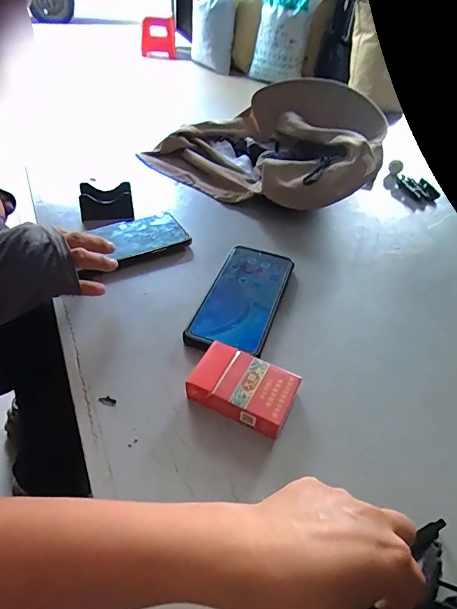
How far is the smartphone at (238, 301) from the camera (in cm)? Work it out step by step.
Opposite edges: (244, 246), (204, 350)
Physical size across the view ≈ 12.4 cm
Size in the image = √((244 − 204)² + (350 − 246)²) = 111 px
Focal length ≈ 420 px
Distance = focal length × physical size ÷ size in the image = 420 × 12.4 ÷ 111 = 46.9 cm
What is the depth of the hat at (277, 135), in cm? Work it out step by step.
Opposite edges: (137, 156), (387, 121)
Physical size across the view ≈ 40.4 cm
Size in the image = √((387 − 137)² + (156 − 121)²) = 252 px
Distance = focal length × physical size ÷ size in the image = 420 × 40.4 ÷ 252 = 67.3 cm
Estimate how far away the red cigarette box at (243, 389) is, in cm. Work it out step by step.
Opposite edges: (194, 367), (289, 412)
Physical size across the view ≈ 9.3 cm
Size in the image = √((289 − 194)² + (412 − 367)²) = 105 px
Distance = focal length × physical size ÷ size in the image = 420 × 9.3 ÷ 105 = 37.2 cm
